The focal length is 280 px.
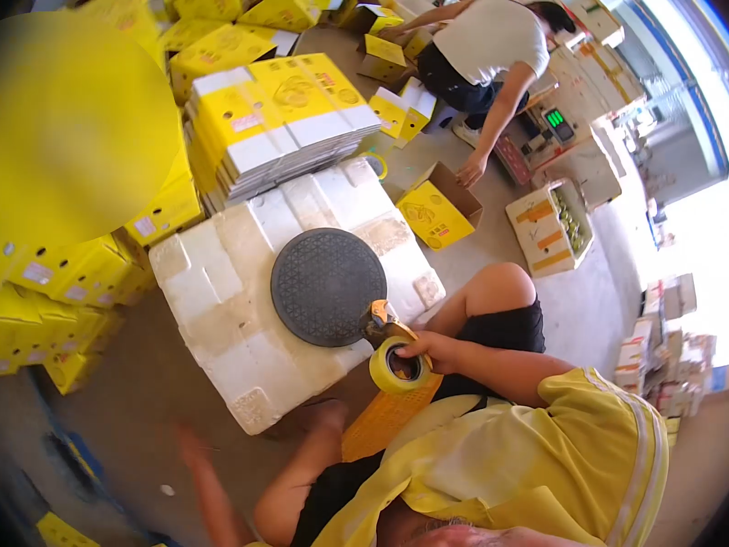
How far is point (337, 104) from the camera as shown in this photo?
570mm

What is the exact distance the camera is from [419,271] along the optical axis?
68.0 centimetres

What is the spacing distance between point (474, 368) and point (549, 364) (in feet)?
0.45

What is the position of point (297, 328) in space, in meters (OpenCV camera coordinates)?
(-0.130, 0.106, 0.523)

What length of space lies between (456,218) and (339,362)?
616 millimetres

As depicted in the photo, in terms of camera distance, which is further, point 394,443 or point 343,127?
point 343,127

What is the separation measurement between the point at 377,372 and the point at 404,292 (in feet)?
0.80

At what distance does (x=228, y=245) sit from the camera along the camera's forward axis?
0.51 metres

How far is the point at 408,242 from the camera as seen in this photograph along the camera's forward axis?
0.68m

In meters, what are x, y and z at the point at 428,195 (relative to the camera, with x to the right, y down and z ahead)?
(0.209, -0.255, 0.870)

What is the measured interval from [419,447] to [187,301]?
48.3 centimetres

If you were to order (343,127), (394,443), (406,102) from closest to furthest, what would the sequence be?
(394,443) → (343,127) → (406,102)

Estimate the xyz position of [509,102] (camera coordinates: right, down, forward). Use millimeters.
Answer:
(510, -595, 745)

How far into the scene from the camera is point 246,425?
1.468ft

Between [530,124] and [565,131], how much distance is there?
505mm

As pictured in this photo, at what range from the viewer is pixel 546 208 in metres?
1.08

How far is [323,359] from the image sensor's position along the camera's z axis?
0.54 m

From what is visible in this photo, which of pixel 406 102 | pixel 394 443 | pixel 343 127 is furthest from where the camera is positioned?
pixel 406 102

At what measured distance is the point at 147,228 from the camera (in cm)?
39.1

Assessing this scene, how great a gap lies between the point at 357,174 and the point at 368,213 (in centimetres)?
10.8

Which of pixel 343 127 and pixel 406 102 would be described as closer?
pixel 343 127

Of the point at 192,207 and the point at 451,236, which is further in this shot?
the point at 451,236

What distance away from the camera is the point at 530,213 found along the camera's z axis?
1167mm
